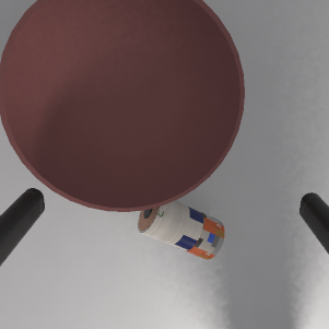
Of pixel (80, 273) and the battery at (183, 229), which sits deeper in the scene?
pixel (80, 273)
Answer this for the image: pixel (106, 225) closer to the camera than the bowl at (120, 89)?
no
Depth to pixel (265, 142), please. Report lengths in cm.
24.8 centimeters
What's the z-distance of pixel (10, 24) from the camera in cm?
18.5 centimeters
